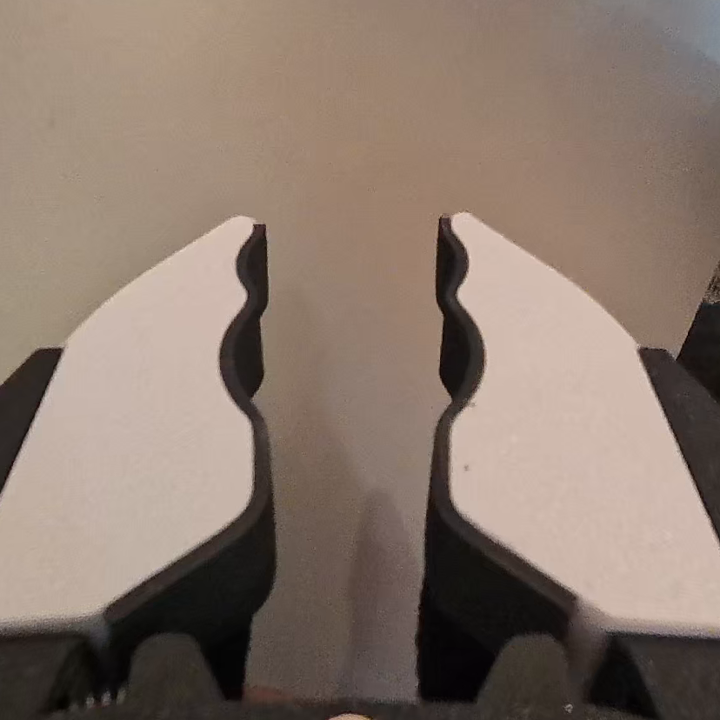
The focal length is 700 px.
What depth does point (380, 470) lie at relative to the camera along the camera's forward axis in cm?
19.1

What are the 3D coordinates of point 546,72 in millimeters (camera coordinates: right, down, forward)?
(84, -129, 299)

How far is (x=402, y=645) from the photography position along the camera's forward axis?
0.174 m

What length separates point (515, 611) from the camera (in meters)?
0.071

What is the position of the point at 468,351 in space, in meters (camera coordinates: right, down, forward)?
(0.015, -0.002, 0.096)

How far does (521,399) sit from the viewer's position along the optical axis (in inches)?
3.39

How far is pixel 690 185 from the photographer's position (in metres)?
0.298

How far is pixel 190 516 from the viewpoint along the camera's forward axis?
0.240ft

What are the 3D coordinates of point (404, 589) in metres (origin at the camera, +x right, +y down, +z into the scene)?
(0.011, 0.055, 0.180)

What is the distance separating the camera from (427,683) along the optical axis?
0.563 ft

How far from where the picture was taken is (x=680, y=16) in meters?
0.368

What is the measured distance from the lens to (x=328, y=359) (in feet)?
0.654
